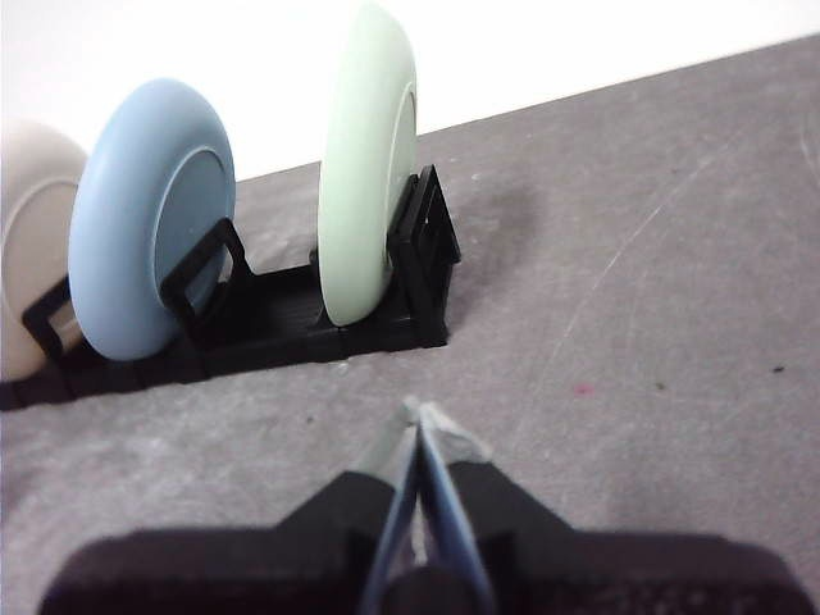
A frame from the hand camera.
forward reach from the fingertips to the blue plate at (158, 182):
0.235 m
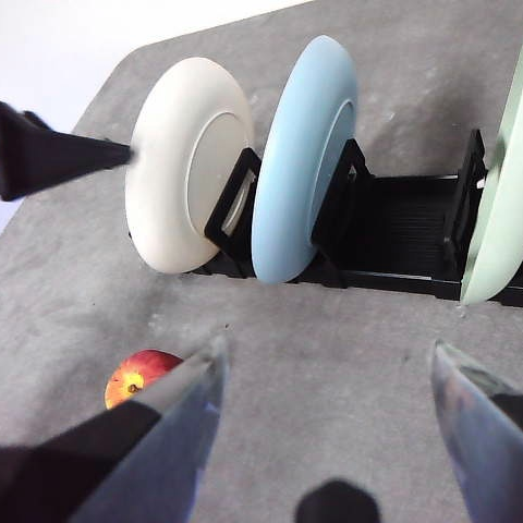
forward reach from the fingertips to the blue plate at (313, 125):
0.207 m
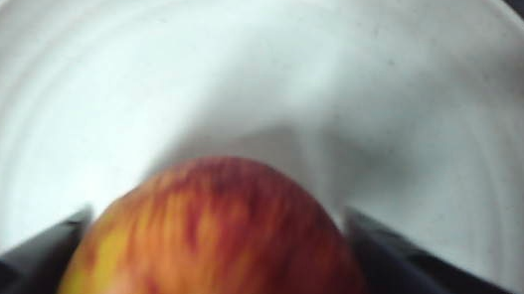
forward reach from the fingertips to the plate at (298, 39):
0.016 m
